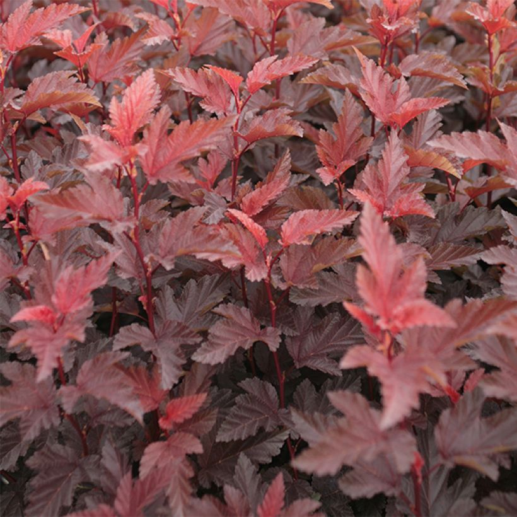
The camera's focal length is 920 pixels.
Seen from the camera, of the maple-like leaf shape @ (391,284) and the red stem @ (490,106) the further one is the red stem.
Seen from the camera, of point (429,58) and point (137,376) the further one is point (429,58).
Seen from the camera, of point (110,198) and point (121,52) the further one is point (121,52).
